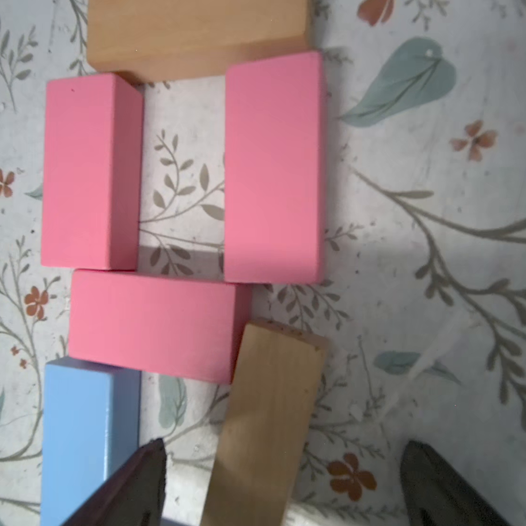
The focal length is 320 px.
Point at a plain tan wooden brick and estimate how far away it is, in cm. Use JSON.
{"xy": [280, 354], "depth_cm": 9.1}
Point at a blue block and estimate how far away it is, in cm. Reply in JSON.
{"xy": [90, 420], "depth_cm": 10.7}
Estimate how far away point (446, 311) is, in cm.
9.4
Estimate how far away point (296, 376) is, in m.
0.090
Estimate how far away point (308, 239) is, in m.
0.089
